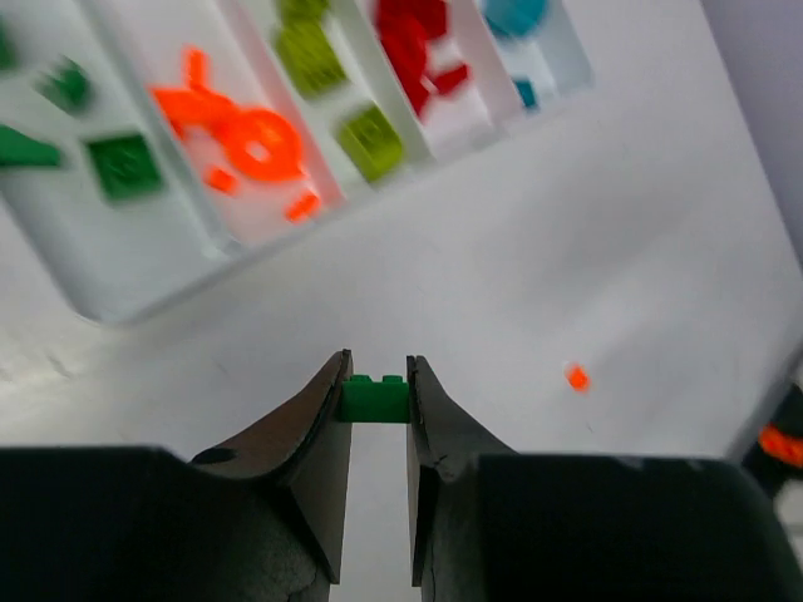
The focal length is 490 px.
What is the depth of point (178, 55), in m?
0.307
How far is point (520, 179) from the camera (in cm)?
43.4
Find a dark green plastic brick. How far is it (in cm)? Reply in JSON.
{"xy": [366, 401], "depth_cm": 10.2}
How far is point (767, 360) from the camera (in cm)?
59.7
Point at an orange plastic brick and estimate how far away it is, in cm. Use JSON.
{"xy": [305, 207], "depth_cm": 33.6}
